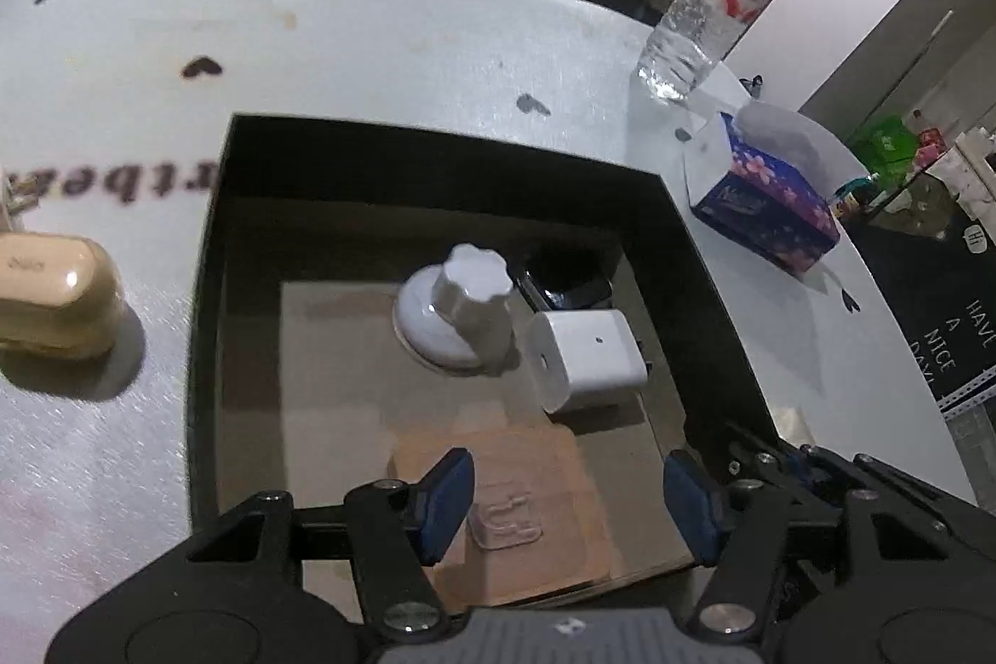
Input: width check, the white charger cube located at column 589, row 362 vs 30 mm: is it wider
Return a boolean.
Output: True
Input: Quick one: the wooden coaster located at column 535, row 501 or the white charger cube located at column 589, row 362, which is farther out from the camera?
Output: white charger cube
Input: How far from the camera would you say the black open box located at column 686, row 237 is? Use millimetres. Number only.
Output: 235
